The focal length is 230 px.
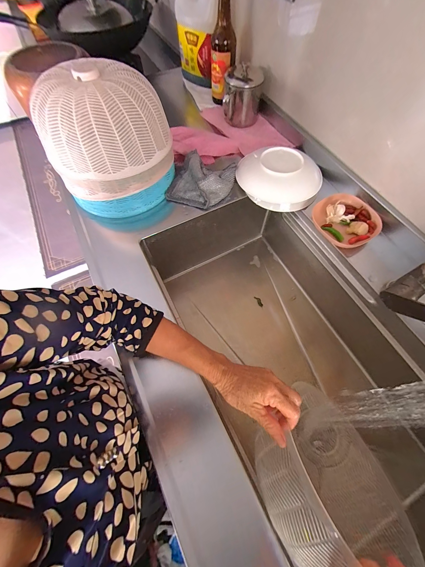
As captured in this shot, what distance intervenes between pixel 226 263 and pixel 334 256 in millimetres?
306

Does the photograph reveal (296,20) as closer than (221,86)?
Yes

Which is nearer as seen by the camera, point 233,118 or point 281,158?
point 281,158

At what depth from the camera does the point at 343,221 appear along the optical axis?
1.602 ft

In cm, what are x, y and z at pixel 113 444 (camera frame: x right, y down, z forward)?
(-11.5, 18.7, 27.9)

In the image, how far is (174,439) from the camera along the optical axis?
0.620 metres

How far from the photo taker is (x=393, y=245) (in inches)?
19.12

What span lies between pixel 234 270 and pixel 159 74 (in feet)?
2.623

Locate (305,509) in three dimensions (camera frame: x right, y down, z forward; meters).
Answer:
(0.103, 0.249, 0.261)

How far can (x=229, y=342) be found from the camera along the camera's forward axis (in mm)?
598

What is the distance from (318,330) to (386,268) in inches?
9.31

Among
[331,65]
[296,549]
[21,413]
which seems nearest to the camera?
[21,413]

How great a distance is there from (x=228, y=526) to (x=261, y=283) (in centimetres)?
54.6

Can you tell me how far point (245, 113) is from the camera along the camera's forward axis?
638mm

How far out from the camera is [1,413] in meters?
0.190

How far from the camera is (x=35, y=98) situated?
373 mm

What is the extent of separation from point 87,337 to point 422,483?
69.1 centimetres

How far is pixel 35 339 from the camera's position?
223 mm

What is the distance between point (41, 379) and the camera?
0.730ft

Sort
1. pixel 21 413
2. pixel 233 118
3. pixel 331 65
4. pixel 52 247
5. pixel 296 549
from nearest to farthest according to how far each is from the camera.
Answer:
pixel 21 413 < pixel 296 549 < pixel 331 65 < pixel 233 118 < pixel 52 247

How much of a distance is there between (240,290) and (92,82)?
1.771ft

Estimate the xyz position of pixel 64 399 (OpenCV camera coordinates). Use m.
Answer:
(-0.153, 0.119, 0.246)

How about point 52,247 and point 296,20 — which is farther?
point 52,247
